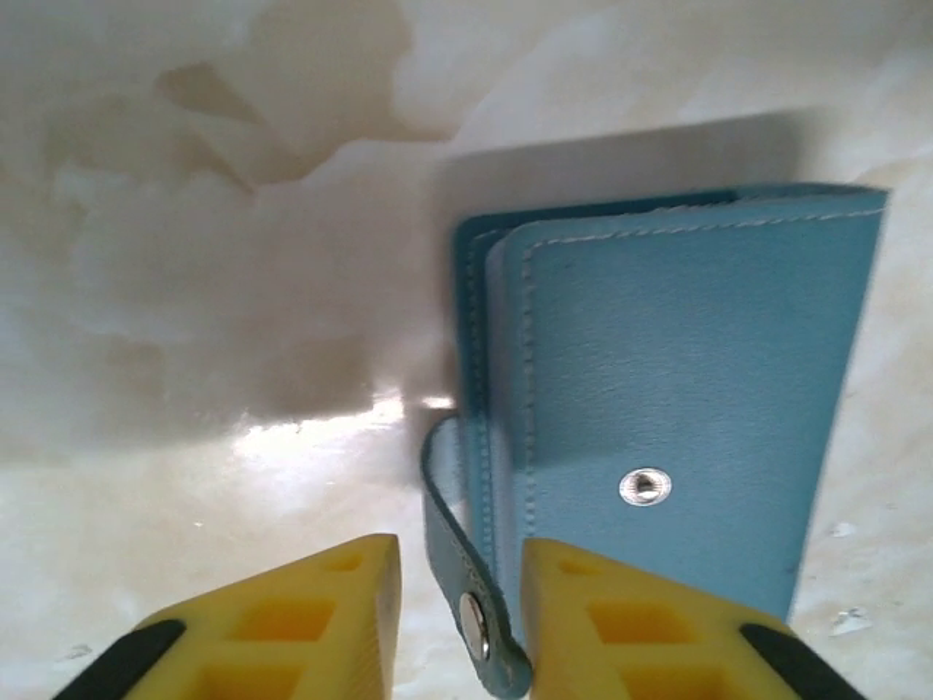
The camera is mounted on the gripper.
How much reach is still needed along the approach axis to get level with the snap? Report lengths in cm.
1.9 centimetres

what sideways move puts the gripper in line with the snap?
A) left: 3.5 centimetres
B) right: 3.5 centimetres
B) right: 3.5 centimetres

